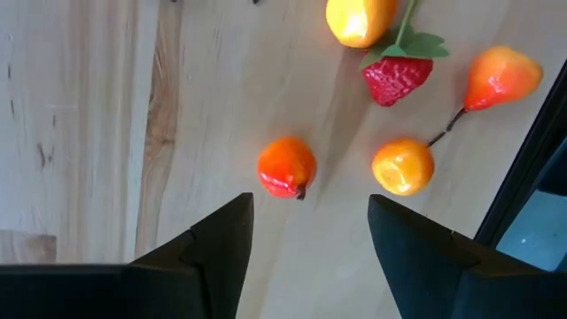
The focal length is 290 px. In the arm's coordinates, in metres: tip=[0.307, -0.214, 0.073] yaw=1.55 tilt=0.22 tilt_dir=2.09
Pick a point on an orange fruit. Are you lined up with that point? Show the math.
Orange fruit: at (287, 167)
Where the gripper would land: (293, 185)
Error right in the image ≈ -0.002 m
Error up in the image ≈ 0.008 m
Image right, in the arm's axes = (cos(yaw), sin(yaw)) = (cos(1.55), sin(1.55)) = (0.021, 1.000)
Image up, in the arm's axes = (-sin(yaw), cos(yaw)) = (-1.000, 0.021)
Move = error right · image right + error up · image up = -0.002 · (0.021, 1.000) + 0.008 · (-1.000, 0.021) = (-0.008, -0.002) m
New position = tip + move = (0.307, -0.214) + (-0.008, -0.002) = (0.299, -0.216) m
Distance to move = √((-0.008)² + (-0.002)²) = 0.008 m
Lined up (within 0.02 m)? 0.008 < 0.02, so yes
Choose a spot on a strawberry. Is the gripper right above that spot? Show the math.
Strawberry: at (396, 75)
Where the gripper would land: (293, 185)
Error right in the image ≈ 0.048 m
Error up in the image ≈ 0.052 m
Image right, in the arm's axes = (cos(yaw), sin(yaw)) = (cos(1.55), sin(1.55)) = (0.021, 1.000)
Image up, in the arm's axes = (-sin(yaw), cos(yaw)) = (-1.000, 0.021)
Move = error right · image right + error up · image up = 0.048 · (0.021, 1.000) + 0.052 · (-1.000, 0.021) = (-0.051, 0.049) m
New position = tip + move = (0.307, -0.214) + (-0.051, 0.049) = (0.256, -0.165) m
Distance to move = √((-0.051)² + 0.049²) = 0.071 m
Lined up (within 0.02 m)? 0.071 ≥ 0.02, so no
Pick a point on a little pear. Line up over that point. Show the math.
Little pear: at (501, 75)
Where the gripper would land: (293, 185)
Error right in the image ≈ 0.105 m
Error up in the image ≈ 0.053 m
Image right, in the arm's axes = (cos(yaw), sin(yaw)) = (cos(1.55), sin(1.55)) = (0.021, 1.000)
Image up, in the arm's axes = (-sin(yaw), cos(yaw)) = (-1.000, 0.021)
Move = error right · image right + error up · image up = 0.105 · (0.021, 1.000) + 0.053 · (-1.000, 0.021) = (-0.051, 0.106) m
New position = tip + move = (0.307, -0.214) + (-0.051, 0.106) = (0.256, -0.108) m
Distance to move = √((-0.051)² + 0.106²) = 0.118 m
Lined up to begin with (within 0.02 m)? 0.118 ≥ 0.02, so no
